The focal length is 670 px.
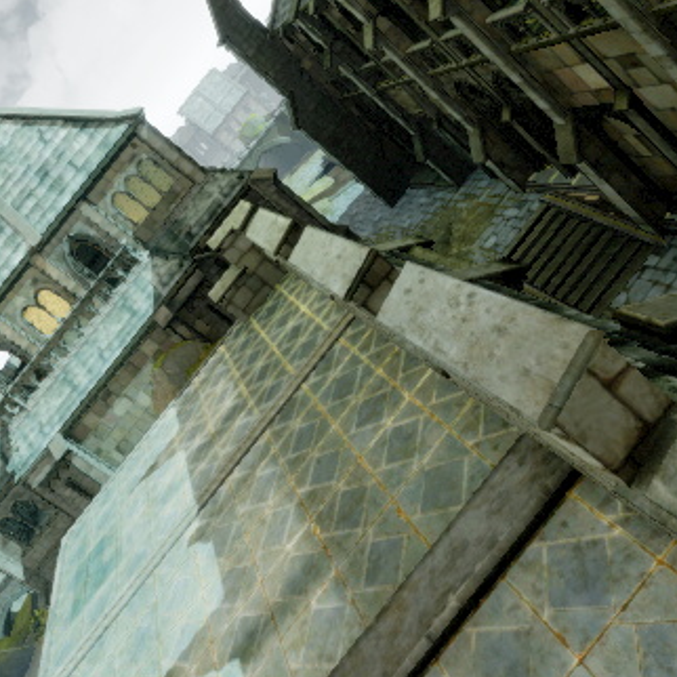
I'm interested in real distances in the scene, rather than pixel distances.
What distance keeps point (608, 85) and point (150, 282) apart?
1803 cm

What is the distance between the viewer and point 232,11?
35009 millimetres

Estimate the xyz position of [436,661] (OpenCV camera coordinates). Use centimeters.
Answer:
(75, 269, 640)

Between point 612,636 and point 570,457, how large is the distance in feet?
4.01

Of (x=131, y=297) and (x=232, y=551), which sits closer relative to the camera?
(x=232, y=551)

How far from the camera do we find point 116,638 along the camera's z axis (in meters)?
11.0

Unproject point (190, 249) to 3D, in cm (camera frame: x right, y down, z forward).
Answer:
(-676, -404, 2913)

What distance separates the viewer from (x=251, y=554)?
9423mm

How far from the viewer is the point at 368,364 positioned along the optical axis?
33.1 ft

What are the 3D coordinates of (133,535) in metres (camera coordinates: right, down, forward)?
(-4.03, 3.71, 13.05)

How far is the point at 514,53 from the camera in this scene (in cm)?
2188

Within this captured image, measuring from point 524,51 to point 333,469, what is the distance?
17.4 meters

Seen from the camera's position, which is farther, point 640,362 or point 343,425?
point 343,425

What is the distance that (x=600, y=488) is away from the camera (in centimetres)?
619

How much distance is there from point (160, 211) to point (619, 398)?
2767 centimetres

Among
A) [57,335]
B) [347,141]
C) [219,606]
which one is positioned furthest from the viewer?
[347,141]

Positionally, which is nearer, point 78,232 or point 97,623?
point 97,623

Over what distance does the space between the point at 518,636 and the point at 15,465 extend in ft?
86.1

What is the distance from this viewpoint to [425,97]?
30.4 meters

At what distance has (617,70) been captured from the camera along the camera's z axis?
1973 centimetres

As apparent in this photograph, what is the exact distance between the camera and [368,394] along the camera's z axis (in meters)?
9.60

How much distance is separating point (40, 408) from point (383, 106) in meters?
21.8

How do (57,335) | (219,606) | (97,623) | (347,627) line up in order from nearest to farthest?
(347,627)
(219,606)
(97,623)
(57,335)
